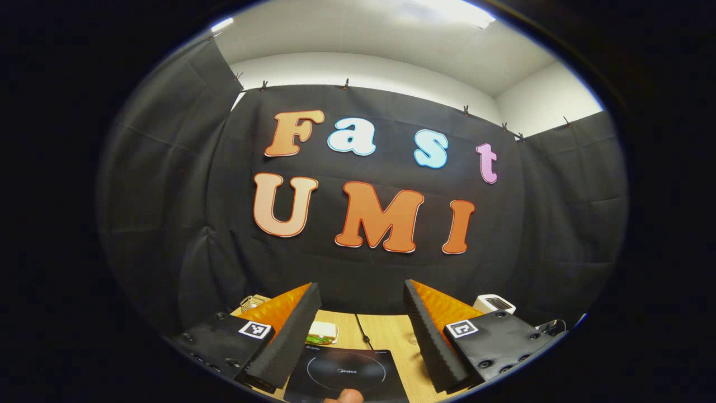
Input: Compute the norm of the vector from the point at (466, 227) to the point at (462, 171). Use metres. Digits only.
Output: 0.334
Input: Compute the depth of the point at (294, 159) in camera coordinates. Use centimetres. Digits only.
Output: 77.1
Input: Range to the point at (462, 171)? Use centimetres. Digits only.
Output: 82.0
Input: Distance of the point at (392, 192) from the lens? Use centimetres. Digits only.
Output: 76.9
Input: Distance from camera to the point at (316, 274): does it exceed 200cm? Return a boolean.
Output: false
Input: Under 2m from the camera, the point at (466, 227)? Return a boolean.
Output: true
